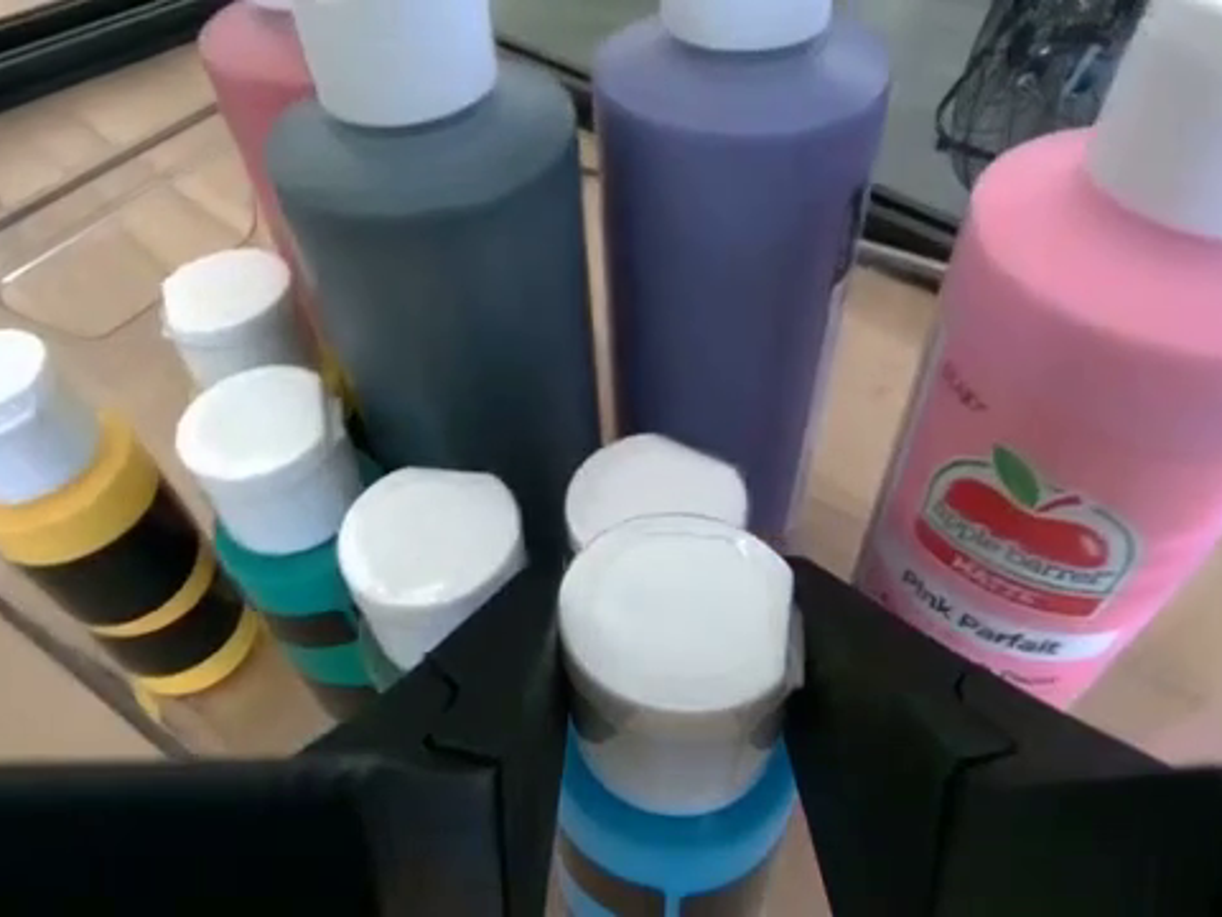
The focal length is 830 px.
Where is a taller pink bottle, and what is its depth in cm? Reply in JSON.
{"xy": [1182, 284], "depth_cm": 8.8}
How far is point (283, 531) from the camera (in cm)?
14.1
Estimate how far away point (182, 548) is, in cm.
18.9
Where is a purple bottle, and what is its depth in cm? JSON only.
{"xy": [742, 80], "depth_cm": 12.7}
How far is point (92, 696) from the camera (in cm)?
21.9
